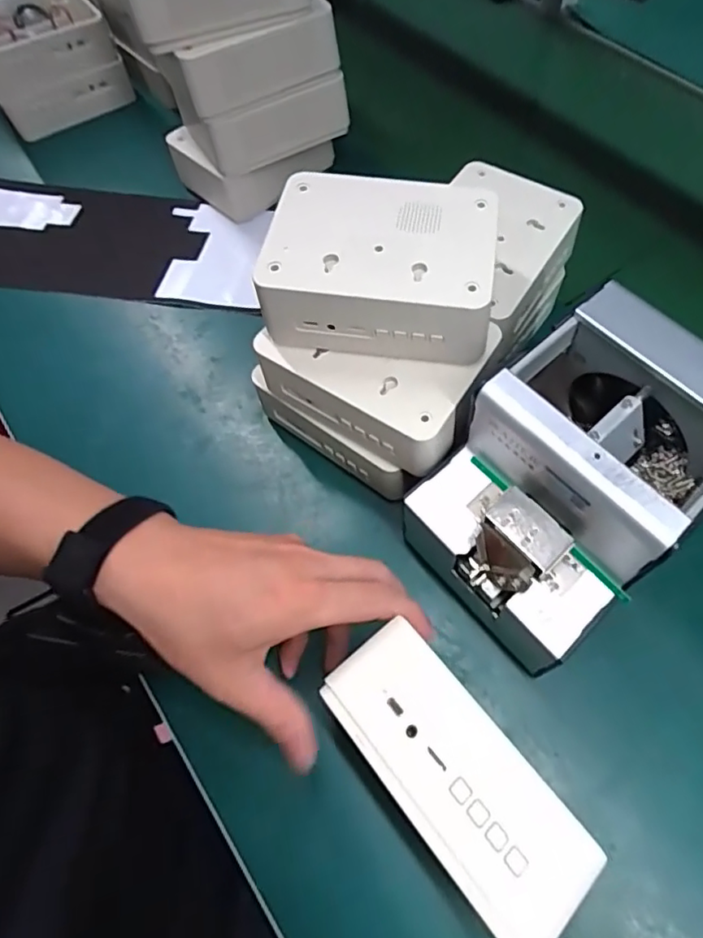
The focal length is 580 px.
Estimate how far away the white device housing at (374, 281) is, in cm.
36.9
